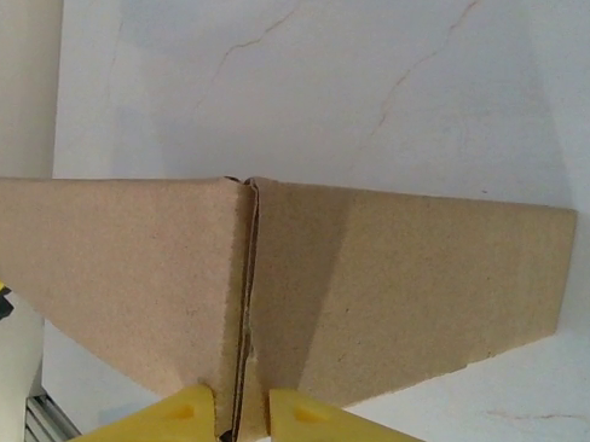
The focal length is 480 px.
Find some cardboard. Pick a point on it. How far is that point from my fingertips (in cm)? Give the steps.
Where the fingertips would meet: at (249, 411), depth ≈ 9.4 cm
Cardboard: at (346, 296), depth ≈ 10.4 cm
Ahead = object depth - fingertip depth = 10.4 - 9.4 = 1.0 cm
Right of the fingertips ≈ 2.1 cm
Down from the fingertips ≈ -2.2 cm
Straight-line distance = sqrt(ahead^2 + right^2 + down^2) = sqrt(1.0^2 + 2.1^2 + (-2.2)^2) = 3.2 cm
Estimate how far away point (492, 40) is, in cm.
20.6
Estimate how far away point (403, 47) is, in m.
0.241
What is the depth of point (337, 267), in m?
0.101
